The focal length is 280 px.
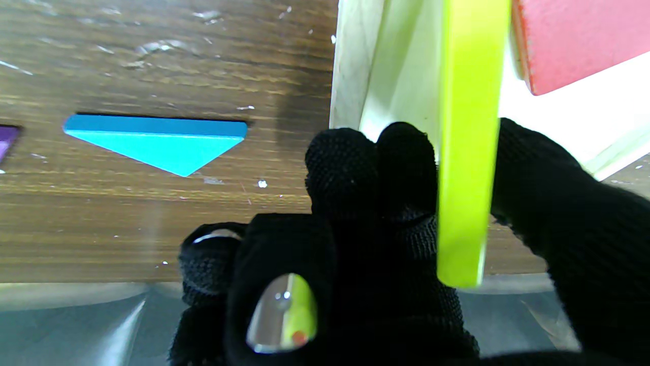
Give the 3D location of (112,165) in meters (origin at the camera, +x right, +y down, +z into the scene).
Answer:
(-0.109, -0.008, 0.136)

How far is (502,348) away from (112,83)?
1.813ft

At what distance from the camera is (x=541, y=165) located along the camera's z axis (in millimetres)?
67

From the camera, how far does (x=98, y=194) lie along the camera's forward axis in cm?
16.0

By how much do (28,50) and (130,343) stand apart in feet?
1.322

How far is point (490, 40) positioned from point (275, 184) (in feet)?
0.423

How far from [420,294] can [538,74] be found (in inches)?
3.13

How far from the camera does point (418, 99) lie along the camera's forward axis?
0.328 ft

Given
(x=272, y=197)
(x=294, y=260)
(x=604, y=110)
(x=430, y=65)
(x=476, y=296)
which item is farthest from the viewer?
(x=476, y=296)

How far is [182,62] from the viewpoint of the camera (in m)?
0.088

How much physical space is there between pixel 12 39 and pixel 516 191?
0.144m

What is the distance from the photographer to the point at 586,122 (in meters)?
0.122

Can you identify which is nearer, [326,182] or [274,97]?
[326,182]

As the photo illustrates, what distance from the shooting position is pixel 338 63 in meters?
0.092

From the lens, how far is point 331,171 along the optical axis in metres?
0.079

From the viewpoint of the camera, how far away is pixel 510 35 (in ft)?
0.282

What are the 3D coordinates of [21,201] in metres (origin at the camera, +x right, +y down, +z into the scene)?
(-0.183, 0.012, 0.161)

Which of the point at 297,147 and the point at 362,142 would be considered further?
the point at 297,147

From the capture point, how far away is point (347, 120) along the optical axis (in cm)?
10.8

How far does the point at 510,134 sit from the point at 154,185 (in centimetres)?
16.9

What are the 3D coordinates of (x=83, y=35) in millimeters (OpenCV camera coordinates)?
(-71, -41, 78)

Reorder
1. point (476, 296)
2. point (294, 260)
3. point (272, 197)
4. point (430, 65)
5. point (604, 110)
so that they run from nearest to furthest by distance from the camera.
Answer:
point (294, 260) < point (430, 65) < point (604, 110) < point (272, 197) < point (476, 296)

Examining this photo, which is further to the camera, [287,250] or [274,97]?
[274,97]
